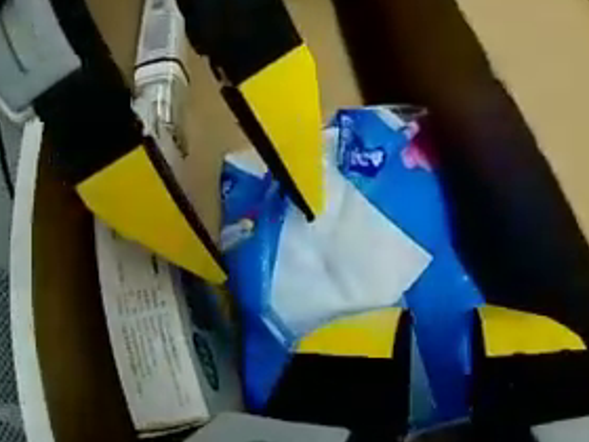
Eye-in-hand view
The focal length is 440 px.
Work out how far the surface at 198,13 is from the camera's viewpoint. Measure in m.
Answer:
0.093 m
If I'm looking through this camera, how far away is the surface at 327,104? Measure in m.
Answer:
0.223 m
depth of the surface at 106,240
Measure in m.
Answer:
0.145 m
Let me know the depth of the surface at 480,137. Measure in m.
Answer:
0.136 m
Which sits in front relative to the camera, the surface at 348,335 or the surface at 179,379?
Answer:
the surface at 348,335
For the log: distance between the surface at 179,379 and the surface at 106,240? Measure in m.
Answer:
0.052 m
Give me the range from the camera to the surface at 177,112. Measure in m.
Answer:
0.221 m
